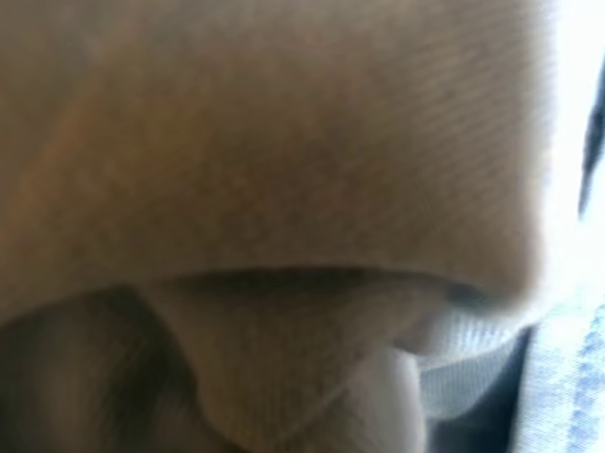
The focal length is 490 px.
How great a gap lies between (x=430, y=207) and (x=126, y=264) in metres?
0.037

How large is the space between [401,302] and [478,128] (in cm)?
2.3

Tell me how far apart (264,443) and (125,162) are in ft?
0.128

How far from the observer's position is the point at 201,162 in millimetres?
58

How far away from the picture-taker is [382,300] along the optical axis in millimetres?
61

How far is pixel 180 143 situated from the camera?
0.189 feet

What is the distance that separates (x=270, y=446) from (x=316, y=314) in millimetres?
17

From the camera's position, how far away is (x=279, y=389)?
61 millimetres

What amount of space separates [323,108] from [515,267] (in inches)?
1.20

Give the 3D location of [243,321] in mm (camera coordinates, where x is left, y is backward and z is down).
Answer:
(7, -62, 12)

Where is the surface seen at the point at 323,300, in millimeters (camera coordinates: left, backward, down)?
(-3, -61, 9)

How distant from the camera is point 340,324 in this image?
0.061 metres

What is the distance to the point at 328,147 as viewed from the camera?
0.056 metres

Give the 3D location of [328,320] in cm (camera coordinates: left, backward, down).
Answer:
(-0.3, -6.1, 1.2)

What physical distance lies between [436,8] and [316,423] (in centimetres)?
5.2

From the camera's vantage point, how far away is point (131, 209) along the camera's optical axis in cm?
5.9

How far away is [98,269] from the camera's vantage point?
61 millimetres

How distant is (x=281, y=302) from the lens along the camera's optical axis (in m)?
0.062
